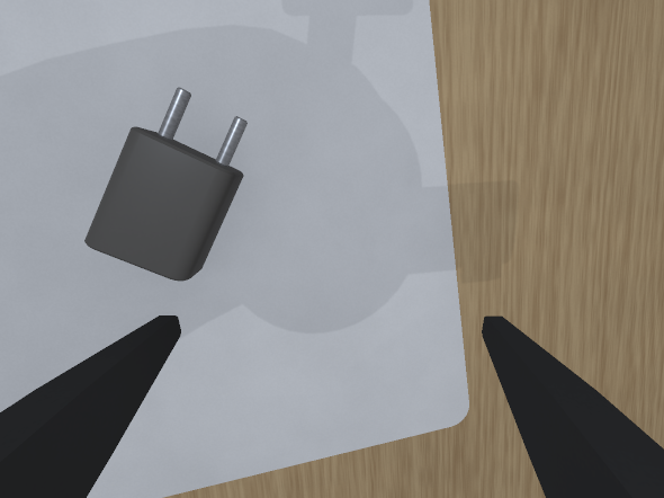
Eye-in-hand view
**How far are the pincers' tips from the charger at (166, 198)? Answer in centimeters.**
I estimate 6.7 cm.

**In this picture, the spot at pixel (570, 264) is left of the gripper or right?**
Right, I think.

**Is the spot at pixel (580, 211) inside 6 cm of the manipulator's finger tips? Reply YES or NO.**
NO

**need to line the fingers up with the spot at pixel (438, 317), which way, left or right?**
Hmm, right.

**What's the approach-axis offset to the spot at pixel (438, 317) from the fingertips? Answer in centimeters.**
2.2 cm in the pointing direction.

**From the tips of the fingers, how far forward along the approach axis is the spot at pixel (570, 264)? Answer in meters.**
The spot at pixel (570, 264) is 0.036 m ahead.

